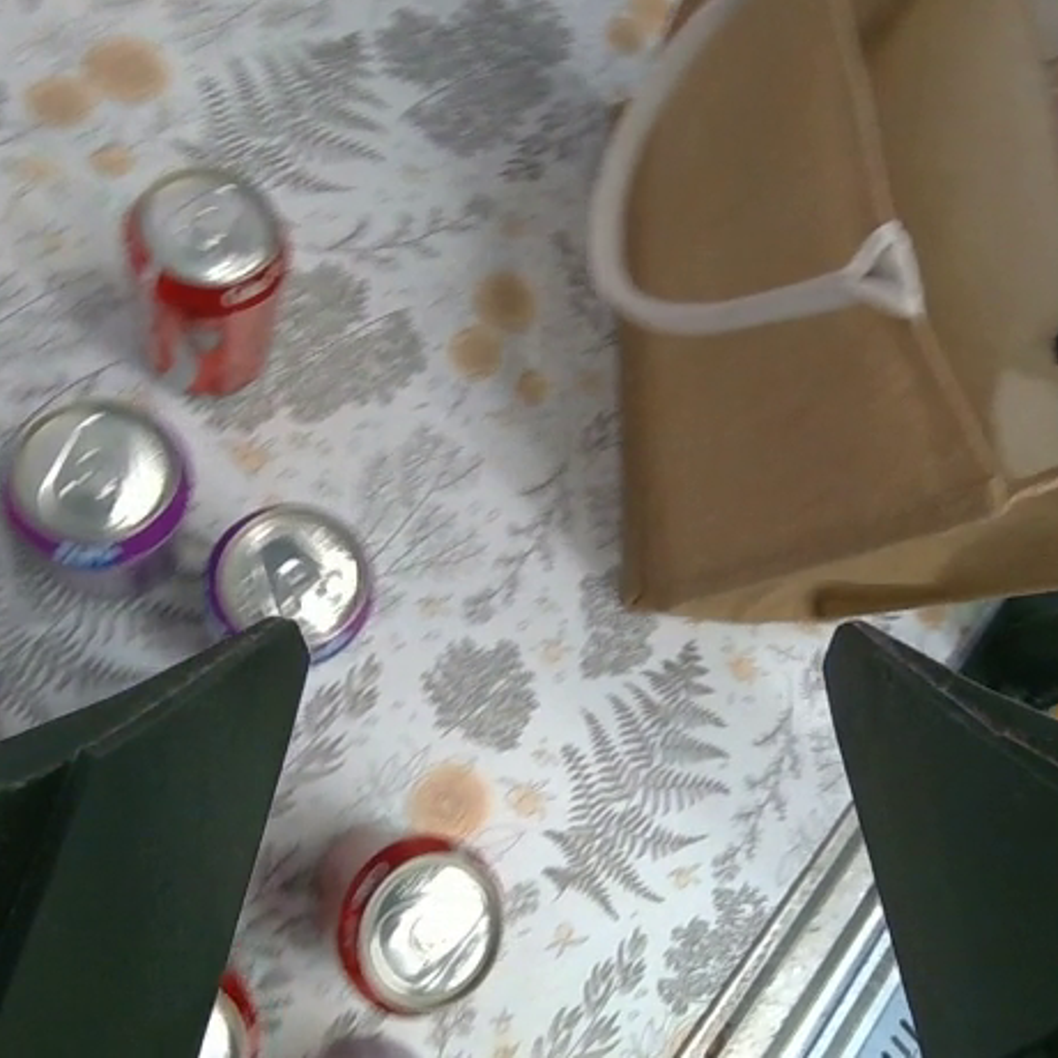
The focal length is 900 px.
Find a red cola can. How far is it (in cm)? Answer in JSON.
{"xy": [205, 240], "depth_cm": 35.7}
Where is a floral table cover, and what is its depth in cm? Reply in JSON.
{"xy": [640, 771], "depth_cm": 50.0}
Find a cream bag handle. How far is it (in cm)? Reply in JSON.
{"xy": [882, 277], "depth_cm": 31.4}
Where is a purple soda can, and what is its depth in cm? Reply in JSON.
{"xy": [95, 484], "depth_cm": 32.1}
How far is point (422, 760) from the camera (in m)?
0.46
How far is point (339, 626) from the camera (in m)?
0.34
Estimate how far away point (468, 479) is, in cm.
50.1
